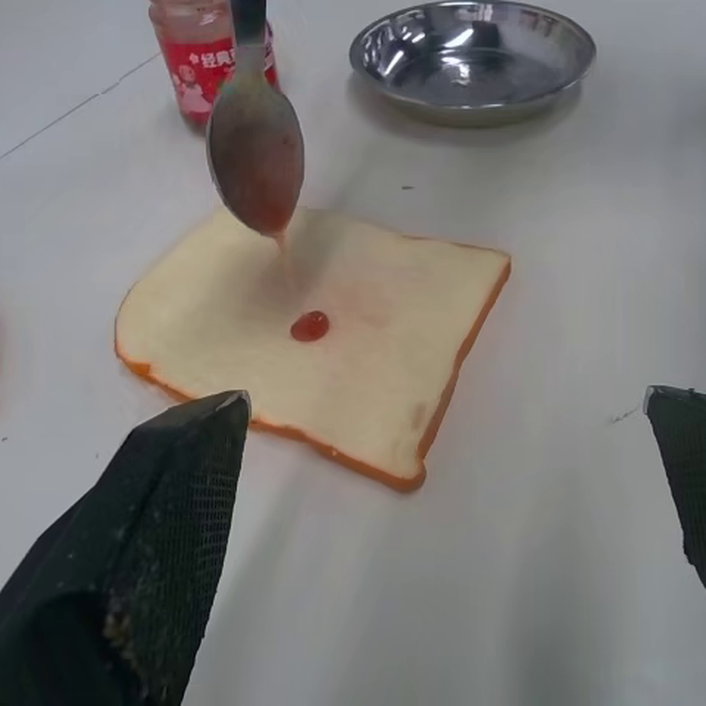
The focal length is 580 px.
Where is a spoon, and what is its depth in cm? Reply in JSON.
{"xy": [258, 140], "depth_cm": 17.6}
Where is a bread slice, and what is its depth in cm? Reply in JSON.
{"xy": [322, 339], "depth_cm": 22.7}
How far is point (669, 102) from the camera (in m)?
0.343
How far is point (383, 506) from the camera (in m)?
0.187
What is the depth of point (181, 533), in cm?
7.1
